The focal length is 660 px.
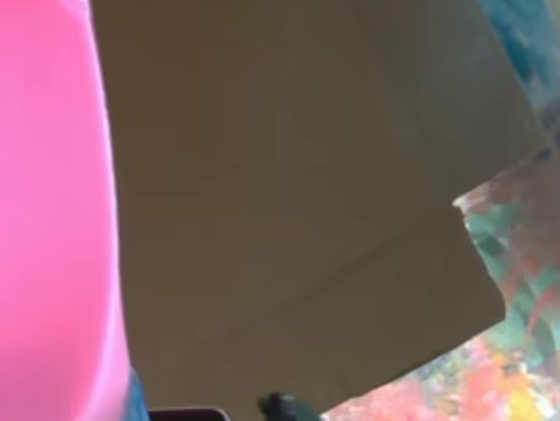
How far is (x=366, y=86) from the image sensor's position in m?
0.82

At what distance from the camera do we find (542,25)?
2.84 meters

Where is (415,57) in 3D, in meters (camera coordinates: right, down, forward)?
(0.162, -0.186, 0.821)

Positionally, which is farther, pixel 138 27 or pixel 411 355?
pixel 411 355

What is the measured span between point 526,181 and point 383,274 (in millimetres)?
2251

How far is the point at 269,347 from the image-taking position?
83.1 centimetres

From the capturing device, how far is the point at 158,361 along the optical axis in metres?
0.81

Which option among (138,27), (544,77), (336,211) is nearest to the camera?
(138,27)

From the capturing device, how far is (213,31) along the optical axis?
2.569 feet

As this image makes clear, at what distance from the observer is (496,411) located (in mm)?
2906

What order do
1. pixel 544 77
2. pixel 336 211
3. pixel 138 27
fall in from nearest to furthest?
pixel 138 27
pixel 336 211
pixel 544 77

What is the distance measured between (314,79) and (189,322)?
1.103ft

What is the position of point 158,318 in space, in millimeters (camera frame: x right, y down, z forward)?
(-153, 135, 810)

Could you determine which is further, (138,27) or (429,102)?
(429,102)

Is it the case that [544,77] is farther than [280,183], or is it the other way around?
[544,77]

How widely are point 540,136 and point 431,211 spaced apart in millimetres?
167

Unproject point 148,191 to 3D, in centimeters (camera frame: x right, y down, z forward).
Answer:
(-16.3, -2.3, 79.3)

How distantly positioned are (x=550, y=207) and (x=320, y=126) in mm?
2346

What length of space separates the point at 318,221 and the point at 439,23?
283mm

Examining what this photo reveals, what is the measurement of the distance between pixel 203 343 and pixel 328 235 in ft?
0.67

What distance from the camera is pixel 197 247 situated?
2.651ft

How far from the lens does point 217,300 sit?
817 mm

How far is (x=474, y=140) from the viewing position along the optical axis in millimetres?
845
